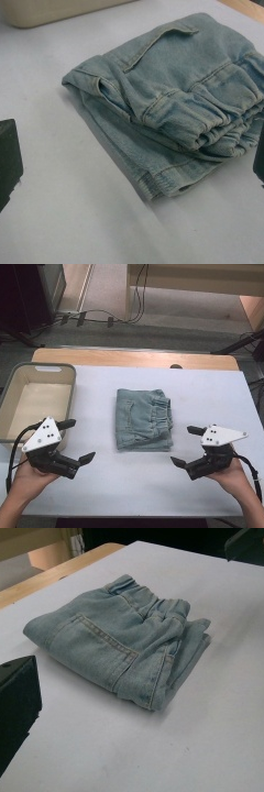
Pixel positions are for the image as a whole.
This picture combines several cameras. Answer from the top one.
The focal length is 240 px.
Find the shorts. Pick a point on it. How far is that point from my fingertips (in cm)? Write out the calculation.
Where the fingertips would meet: pixel (139, 145), depth ≈ 11.2 cm
Shorts: pixel (185, 93), depth ≈ 19.5 cm
Forward = object depth - fingertip depth = 19.5 - 11.2 = 8.3 cm
Right of the fingertips ≈ 4.4 cm
Down from the fingertips ≈ -3.7 cm
Straight-line distance = √(forward² + right² + down²) = √(8.3² + 4.4² + (-3.7)²) = 10.1 cm
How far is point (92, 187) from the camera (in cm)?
19.4
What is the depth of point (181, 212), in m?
0.183
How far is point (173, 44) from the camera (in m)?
0.240
